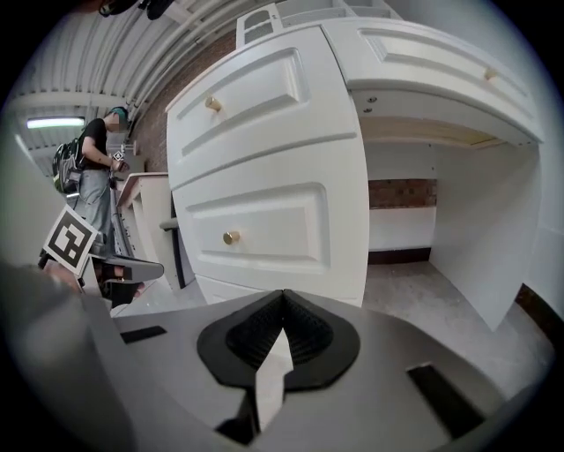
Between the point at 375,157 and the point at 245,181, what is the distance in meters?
0.73

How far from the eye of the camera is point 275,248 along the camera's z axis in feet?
0.65

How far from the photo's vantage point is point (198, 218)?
246mm

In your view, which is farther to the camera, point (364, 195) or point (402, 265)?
point (402, 265)

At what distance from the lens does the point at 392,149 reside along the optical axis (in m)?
0.53

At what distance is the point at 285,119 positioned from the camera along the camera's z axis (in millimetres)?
145

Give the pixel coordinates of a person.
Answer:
(92,163)

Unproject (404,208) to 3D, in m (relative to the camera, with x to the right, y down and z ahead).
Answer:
(0.681, -0.088, 0.589)

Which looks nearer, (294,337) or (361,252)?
(294,337)

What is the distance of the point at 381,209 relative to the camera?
0.64 meters

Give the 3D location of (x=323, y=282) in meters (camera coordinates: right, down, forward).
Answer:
(0.060, 0.086, 0.182)

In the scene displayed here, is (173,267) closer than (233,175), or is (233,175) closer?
(233,175)

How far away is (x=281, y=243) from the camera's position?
19.2cm

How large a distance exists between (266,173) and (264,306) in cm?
15.6

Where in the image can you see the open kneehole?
(440, 213)

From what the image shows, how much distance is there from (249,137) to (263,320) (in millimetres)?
212

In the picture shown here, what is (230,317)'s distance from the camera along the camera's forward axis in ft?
0.20

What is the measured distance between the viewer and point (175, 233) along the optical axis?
71.8 centimetres

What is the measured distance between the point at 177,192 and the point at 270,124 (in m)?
0.26
